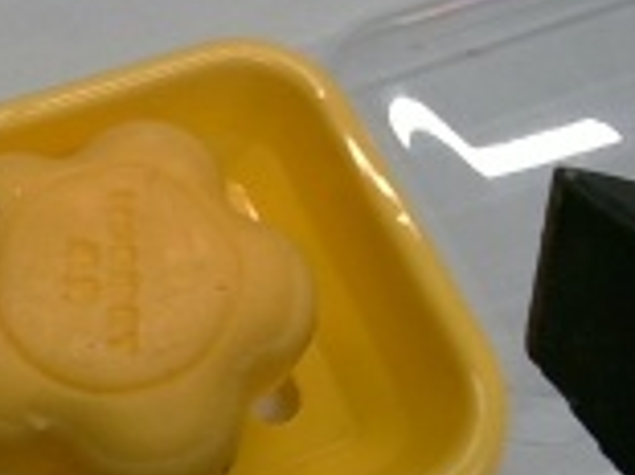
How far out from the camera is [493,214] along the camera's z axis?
0.322 meters

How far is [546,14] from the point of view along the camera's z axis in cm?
36.5

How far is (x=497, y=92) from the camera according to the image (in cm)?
34.6

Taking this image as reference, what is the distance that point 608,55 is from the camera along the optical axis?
1.196ft

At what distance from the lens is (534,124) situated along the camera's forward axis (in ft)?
1.127

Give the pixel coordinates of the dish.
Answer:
(419,432)
